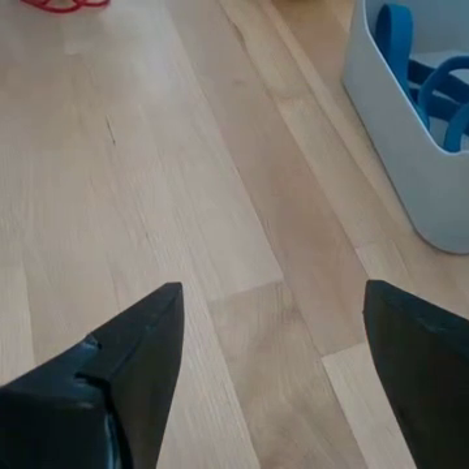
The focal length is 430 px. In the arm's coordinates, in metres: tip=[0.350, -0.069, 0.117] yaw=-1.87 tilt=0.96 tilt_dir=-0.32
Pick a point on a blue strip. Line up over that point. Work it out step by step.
Blue strip: pixel (456, 110)
Where the gripper would land: (244, 408)
Error right in the image ≈ 0.156 m
Error up in the image ≈ 0.197 m
Image right, in the arm's axes = (cos(yaw), sin(yaw)) = (cos(-1.87), sin(-1.87)) = (-0.295, -0.956)
Image up, in the arm's axes = (-sin(yaw), cos(yaw)) = (0.956, -0.295)
Move = error right × image right + error up × image up = 0.156 × (-0.295, -0.956) + 0.197 × (0.956, -0.295) = (0.142, -0.207) m
Target = tip + move = (0.350, -0.069) + (0.142, -0.207) = (0.492, -0.276) m
Distance to move = √(0.142² + (-0.207)²) = 0.251 m
Lined up before moving (within 0.02 m)? 0.251 ≥ 0.02, so no
